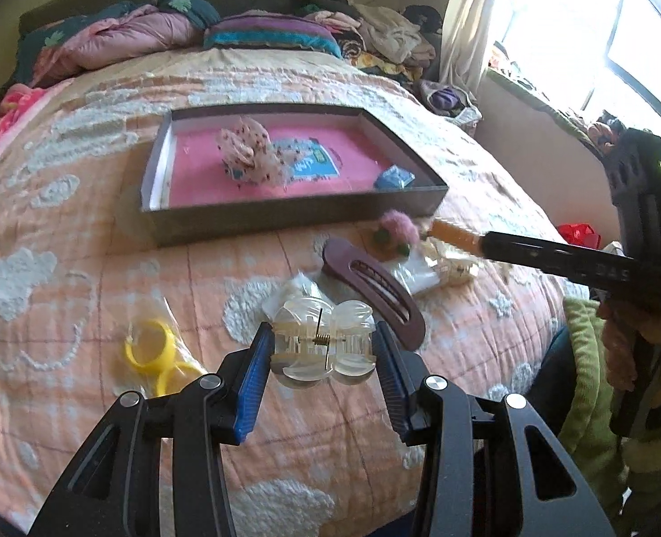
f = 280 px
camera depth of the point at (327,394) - 16.6cm
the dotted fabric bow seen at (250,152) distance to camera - 25.5cm
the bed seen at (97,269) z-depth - 16.6cm
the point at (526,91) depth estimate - 111.4cm
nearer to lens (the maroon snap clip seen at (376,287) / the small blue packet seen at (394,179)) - The maroon snap clip
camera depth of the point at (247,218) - 21.1cm
